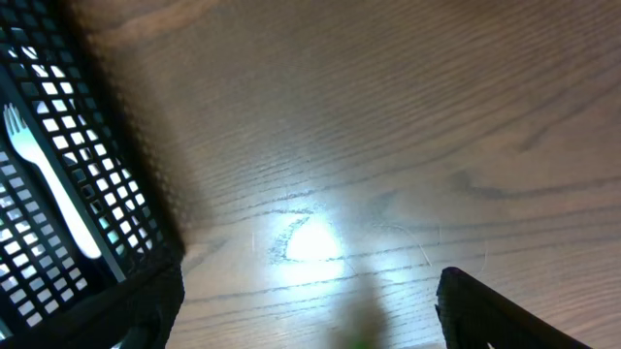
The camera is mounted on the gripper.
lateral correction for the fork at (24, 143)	left
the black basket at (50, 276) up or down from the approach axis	down
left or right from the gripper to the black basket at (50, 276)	left
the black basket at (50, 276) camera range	10.9 inches
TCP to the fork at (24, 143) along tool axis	7.2 inches
